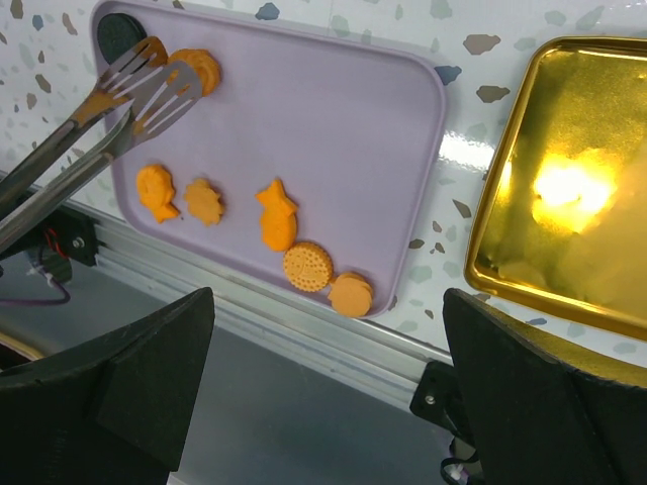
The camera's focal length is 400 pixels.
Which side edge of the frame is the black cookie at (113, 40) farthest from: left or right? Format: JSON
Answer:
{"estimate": "right"}
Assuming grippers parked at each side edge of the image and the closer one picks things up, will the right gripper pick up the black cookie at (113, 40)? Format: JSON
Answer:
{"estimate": "no"}
